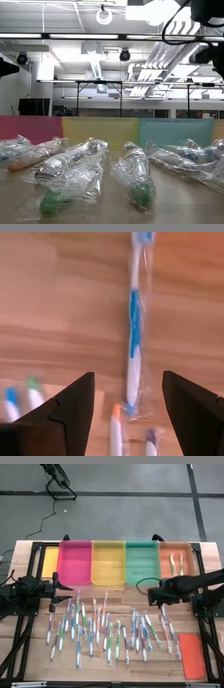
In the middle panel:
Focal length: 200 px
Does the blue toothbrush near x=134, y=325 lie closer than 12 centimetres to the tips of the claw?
Yep.
